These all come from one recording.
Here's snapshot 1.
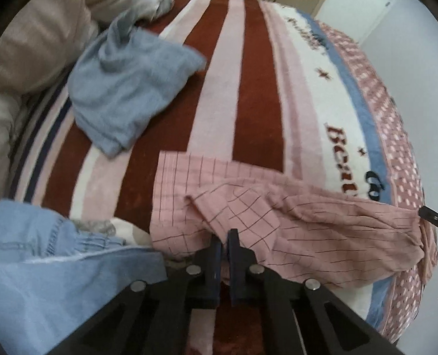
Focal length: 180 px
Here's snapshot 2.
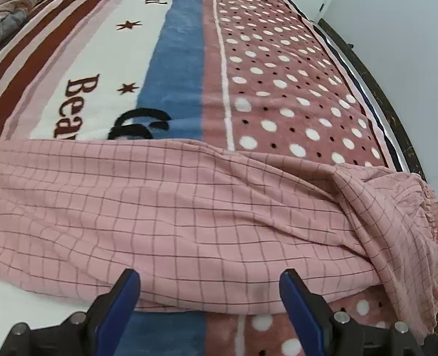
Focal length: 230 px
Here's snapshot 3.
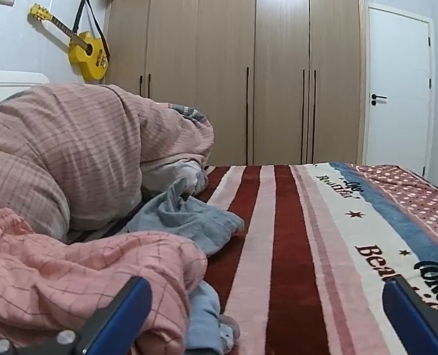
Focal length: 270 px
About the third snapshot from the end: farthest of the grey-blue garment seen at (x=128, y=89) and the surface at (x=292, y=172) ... surface at (x=292, y=172)
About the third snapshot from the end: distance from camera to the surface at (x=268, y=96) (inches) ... 11.2
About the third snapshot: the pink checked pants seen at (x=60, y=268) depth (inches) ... 6.4
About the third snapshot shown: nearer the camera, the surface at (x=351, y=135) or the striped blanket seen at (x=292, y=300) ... striped blanket seen at (x=292, y=300)
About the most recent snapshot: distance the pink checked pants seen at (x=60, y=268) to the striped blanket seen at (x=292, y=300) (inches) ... 12.1
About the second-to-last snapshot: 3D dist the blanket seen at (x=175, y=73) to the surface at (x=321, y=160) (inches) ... 8.7
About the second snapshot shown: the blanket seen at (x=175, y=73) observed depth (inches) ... 11.3
